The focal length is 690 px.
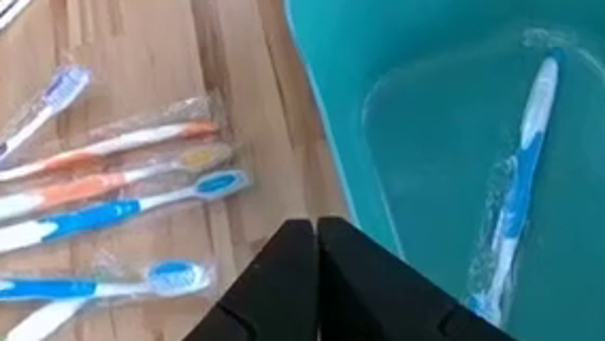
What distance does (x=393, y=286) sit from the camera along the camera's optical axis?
82 mm

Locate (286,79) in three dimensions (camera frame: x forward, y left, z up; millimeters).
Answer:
(414, 10, 54)

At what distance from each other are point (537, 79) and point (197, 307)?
22.0 centimetres

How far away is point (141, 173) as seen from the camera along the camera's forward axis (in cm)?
39.7

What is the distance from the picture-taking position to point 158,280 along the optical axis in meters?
0.346

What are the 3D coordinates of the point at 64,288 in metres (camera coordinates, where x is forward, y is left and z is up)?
(0.369, 0.127, -0.063)

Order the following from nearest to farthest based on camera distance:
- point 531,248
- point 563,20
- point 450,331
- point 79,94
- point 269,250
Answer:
point 450,331, point 269,250, point 531,248, point 563,20, point 79,94

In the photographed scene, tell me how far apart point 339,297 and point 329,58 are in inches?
10.63

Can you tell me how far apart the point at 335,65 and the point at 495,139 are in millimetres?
96

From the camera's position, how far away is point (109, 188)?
0.397 m

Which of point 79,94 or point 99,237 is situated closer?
point 99,237

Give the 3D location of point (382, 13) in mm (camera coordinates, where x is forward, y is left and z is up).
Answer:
(361, -41, 82)

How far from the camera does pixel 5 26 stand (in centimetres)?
47.0

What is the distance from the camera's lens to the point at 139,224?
38.7 centimetres

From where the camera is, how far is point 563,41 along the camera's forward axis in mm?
392

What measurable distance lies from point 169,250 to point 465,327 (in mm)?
321

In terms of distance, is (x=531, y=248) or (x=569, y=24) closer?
(x=531, y=248)

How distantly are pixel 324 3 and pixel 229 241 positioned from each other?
137 millimetres

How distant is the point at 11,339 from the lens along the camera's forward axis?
36.4 centimetres

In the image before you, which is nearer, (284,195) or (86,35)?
(284,195)

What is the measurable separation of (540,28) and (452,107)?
67 mm

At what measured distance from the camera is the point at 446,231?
35.9cm

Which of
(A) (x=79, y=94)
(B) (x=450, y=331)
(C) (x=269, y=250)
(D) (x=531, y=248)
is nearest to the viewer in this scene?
(B) (x=450, y=331)
